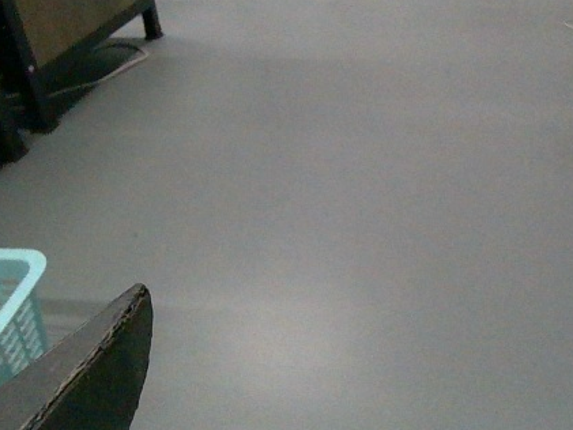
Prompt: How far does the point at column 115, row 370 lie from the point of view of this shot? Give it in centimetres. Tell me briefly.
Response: Along the camera's viewing axis, the point at column 115, row 370 is 8.7cm out.

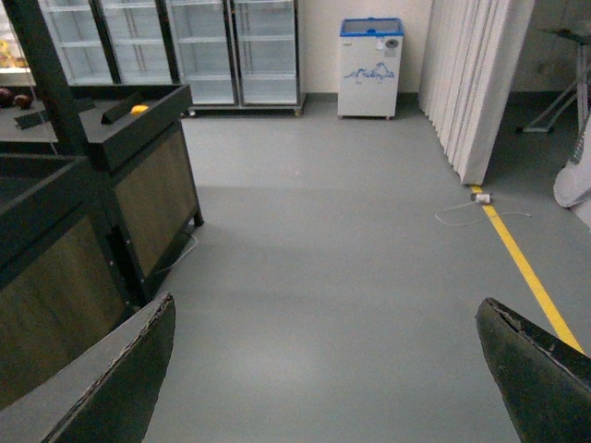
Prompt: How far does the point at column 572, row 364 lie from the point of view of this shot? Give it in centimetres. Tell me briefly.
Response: Along the camera's viewing axis, the point at column 572, row 364 is 7.2cm out.

